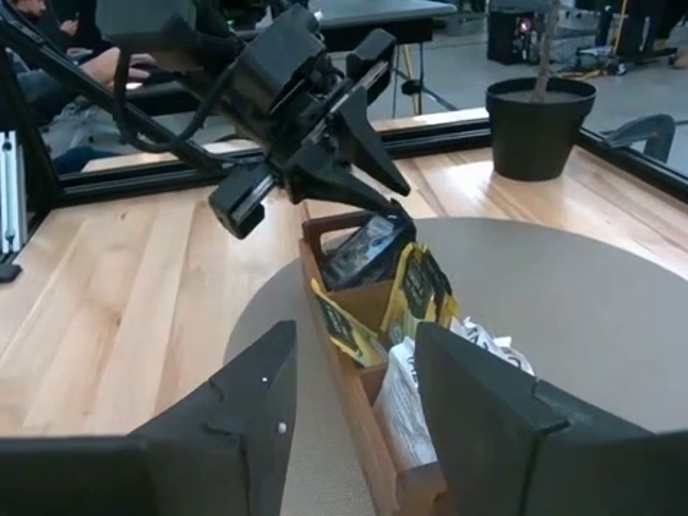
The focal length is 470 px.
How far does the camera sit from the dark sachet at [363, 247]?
35.7 centimeters
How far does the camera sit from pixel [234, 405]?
6.5 centimeters
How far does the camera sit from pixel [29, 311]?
42.1 centimeters
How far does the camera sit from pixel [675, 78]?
383.2 centimeters
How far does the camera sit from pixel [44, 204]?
59.9 centimeters
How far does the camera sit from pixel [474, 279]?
42.2 centimeters
